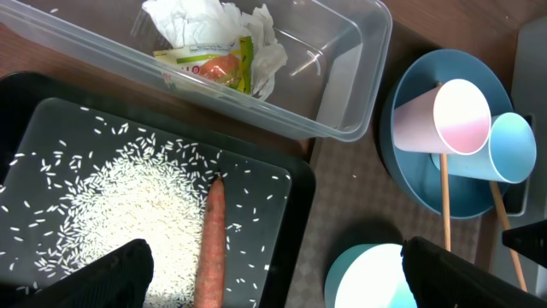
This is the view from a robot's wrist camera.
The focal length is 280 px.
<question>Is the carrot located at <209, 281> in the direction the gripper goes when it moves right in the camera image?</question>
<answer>No.</answer>
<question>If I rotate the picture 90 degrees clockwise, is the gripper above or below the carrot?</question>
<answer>Below.</answer>
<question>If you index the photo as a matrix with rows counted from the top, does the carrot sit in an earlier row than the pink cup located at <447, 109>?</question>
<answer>No.</answer>
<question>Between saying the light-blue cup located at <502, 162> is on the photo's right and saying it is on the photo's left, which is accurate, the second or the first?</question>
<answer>The first.</answer>
